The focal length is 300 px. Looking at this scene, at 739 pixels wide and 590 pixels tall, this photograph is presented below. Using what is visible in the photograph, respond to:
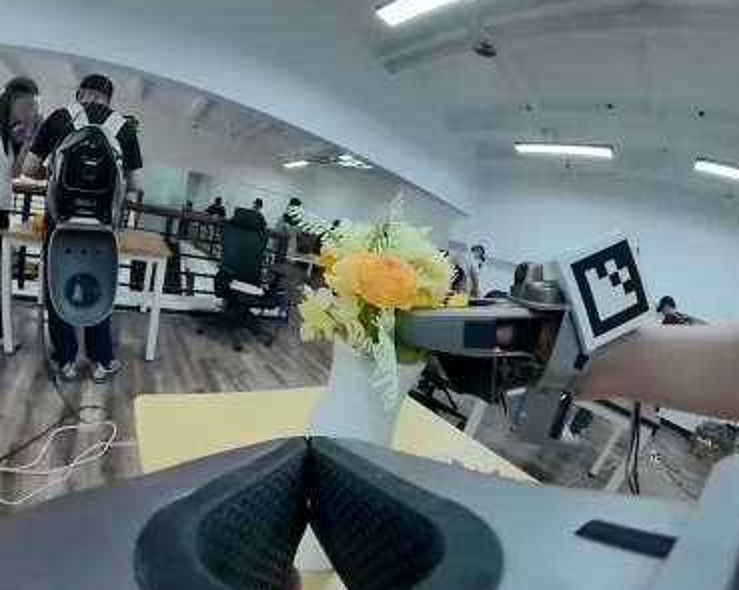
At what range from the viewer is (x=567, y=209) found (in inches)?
198.02

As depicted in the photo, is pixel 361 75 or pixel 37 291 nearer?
pixel 37 291

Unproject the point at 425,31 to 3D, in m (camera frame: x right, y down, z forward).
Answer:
(0.826, -3.204, 3.058)

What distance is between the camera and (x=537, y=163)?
521.2 cm

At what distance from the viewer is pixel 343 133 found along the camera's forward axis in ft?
12.118

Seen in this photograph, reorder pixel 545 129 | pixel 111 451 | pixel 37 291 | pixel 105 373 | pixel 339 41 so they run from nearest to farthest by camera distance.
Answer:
pixel 111 451, pixel 105 373, pixel 37 291, pixel 339 41, pixel 545 129

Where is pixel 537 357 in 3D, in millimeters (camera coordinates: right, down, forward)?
(123, 44, 213)

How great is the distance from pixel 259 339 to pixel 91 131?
7.466ft

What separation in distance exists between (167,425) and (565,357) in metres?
0.521

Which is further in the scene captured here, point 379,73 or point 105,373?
point 379,73

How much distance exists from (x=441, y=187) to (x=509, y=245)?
170.1 cm

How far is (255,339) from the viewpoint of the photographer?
278.9 cm

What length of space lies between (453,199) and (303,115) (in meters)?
3.356

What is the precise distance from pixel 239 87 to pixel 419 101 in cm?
297.6

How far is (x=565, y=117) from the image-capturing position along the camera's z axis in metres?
3.861

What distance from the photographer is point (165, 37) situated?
1.941 meters

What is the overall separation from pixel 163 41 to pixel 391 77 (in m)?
3.112

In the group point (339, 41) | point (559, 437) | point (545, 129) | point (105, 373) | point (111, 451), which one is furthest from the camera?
point (545, 129)

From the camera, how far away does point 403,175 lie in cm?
458.1

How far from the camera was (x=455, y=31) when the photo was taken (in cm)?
283.0

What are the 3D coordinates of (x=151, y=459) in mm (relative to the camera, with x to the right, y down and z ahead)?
(-288, 231, 316)

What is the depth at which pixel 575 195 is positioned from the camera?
4947 mm

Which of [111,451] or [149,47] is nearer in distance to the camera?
[111,451]
